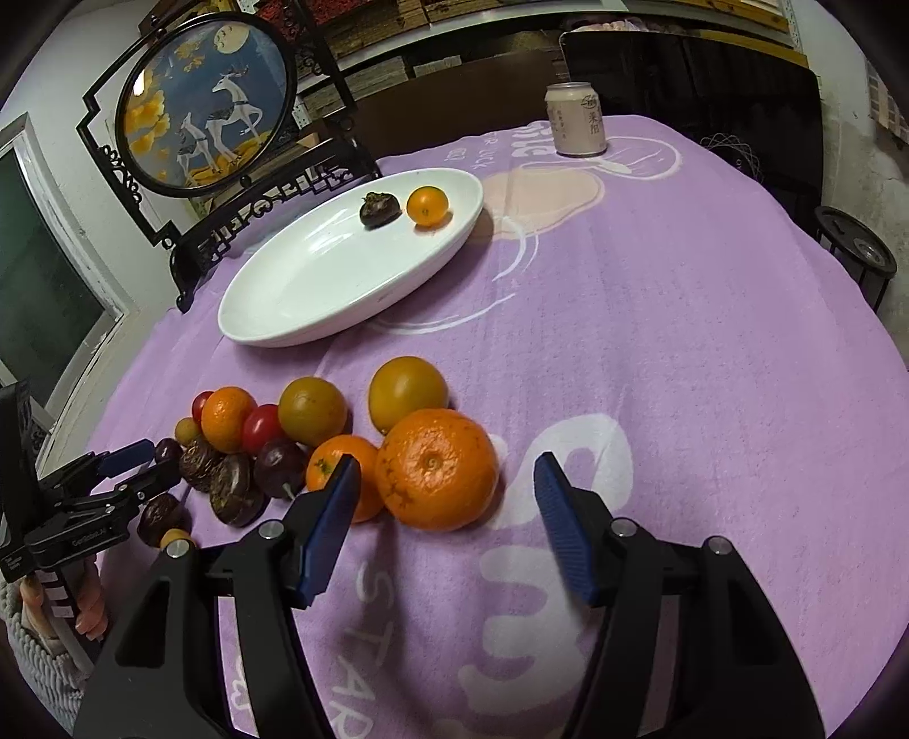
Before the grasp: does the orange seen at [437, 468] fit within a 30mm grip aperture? No
